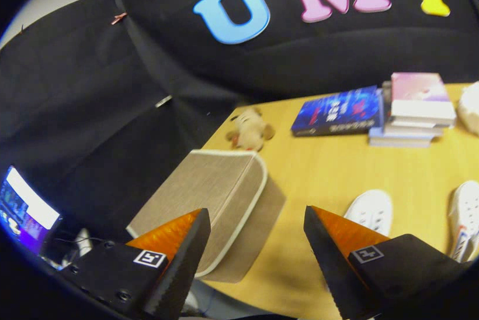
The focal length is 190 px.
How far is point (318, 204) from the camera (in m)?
0.368
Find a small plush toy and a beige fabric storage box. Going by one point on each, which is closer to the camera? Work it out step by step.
Small plush toy: pixel (254, 130), depth ≈ 63.9 cm
Beige fabric storage box: pixel (218, 182), depth ≈ 31.1 cm
Depths: 31.1 < 63.9
Answer: beige fabric storage box
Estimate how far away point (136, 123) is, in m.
0.934
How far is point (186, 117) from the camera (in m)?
1.150
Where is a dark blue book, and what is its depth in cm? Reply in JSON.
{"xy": [343, 113], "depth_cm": 49.6}
